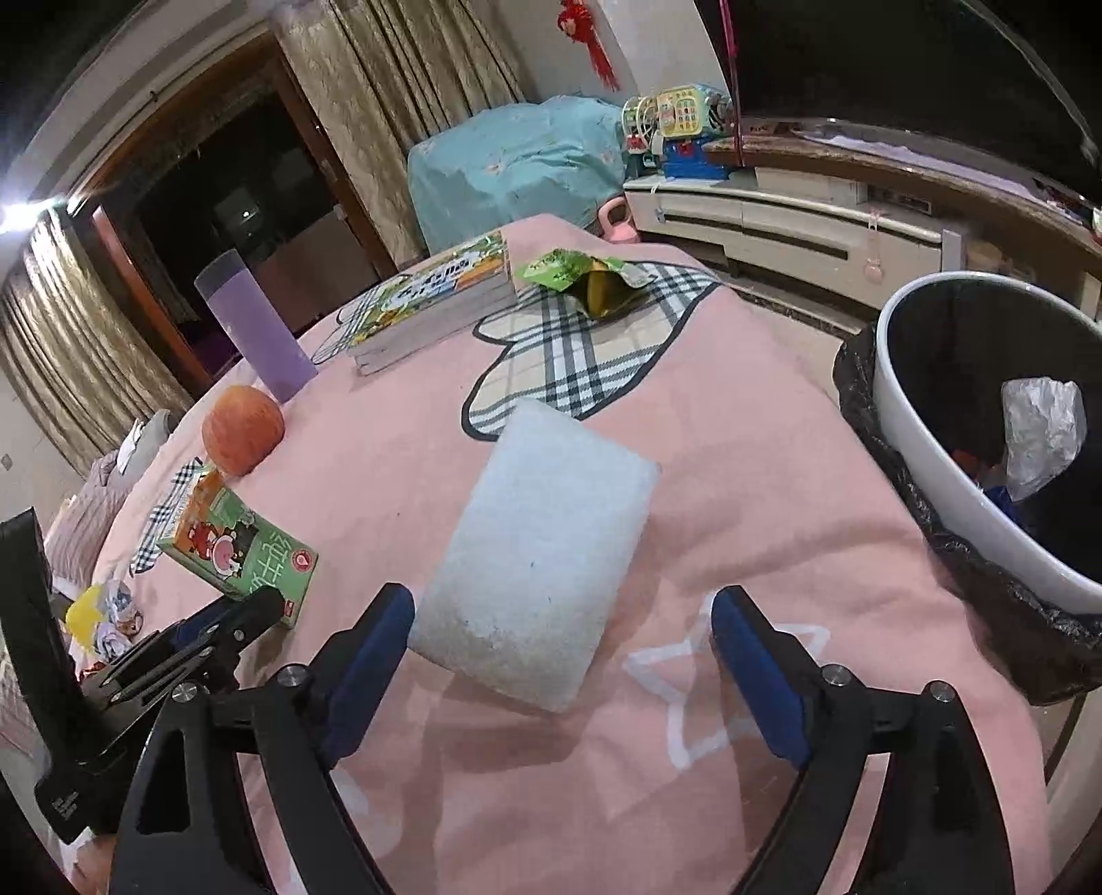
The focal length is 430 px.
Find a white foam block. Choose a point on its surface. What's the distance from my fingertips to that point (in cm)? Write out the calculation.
Where the fingertips would meet: at (563, 590), depth: about 12.9 cm
White foam block: at (551, 551), depth: about 11.4 cm
Forward = object depth - fingertip depth = 11.4 - 12.9 = -1.5 cm
Right of the fingertips: about -0.3 cm
Down from the fingertips: about -1.5 cm
Distance = sqrt(forward^2 + right^2 + down^2) = sqrt((-1.5)^2 + (-0.3)^2 + (-1.5)^2) = 2.1 cm
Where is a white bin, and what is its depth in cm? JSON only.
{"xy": [916, 440], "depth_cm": 10.3}
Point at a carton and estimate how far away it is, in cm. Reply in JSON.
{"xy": [241, 551], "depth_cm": 16.5}
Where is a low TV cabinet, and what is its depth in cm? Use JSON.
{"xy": [791, 213], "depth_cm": 80.5}
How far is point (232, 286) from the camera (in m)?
0.321
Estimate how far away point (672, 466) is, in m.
0.163
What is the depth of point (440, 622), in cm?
10.7
